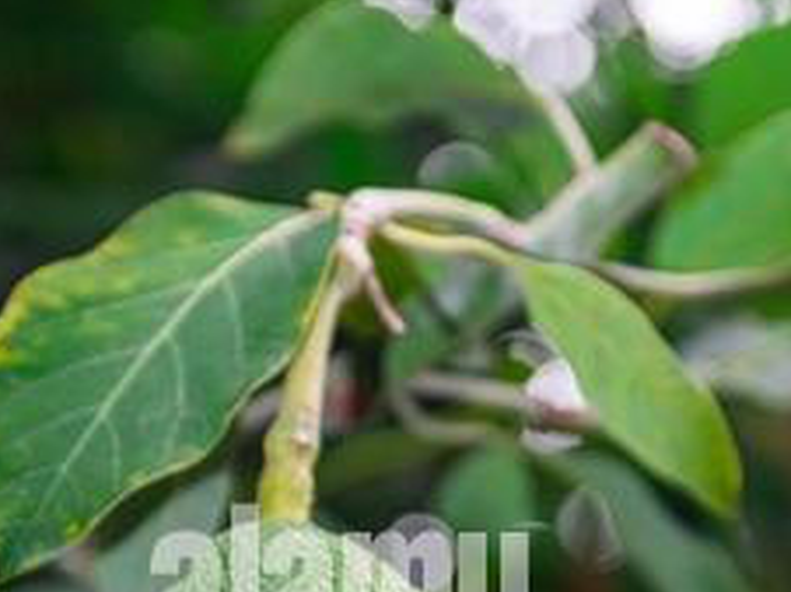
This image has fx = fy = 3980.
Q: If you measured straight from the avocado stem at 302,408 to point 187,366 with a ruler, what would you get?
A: Approximately 4.6 cm.
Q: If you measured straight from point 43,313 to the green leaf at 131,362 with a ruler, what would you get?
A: Approximately 2.1 cm.
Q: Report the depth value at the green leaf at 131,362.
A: Approximately 79.3 cm.
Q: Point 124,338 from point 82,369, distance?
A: Approximately 1.2 cm.
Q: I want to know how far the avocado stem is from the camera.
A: Approximately 82.9 cm.
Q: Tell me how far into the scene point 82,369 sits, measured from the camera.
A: Approximately 79.5 cm.
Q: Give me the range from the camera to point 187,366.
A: Approximately 79.0 cm.
